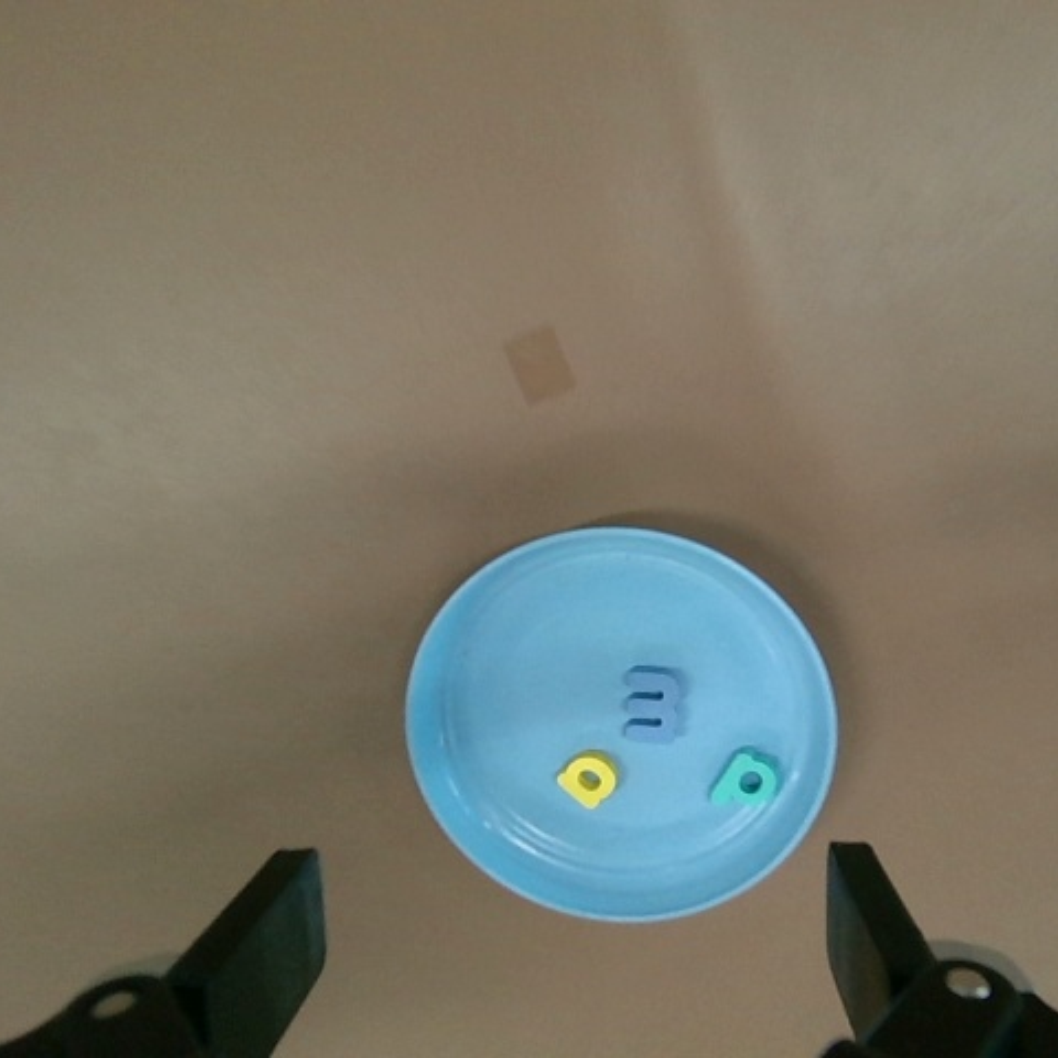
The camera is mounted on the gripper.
How far back from the lens is the blue plate?
(A) 69 cm (B) 120 cm (C) 40 cm (D) 207 cm
C
How wide is the blue plate, so I know how far to open the claw?
(A) 4 cm (B) 9 cm (C) 43 cm (D) 20 cm
D
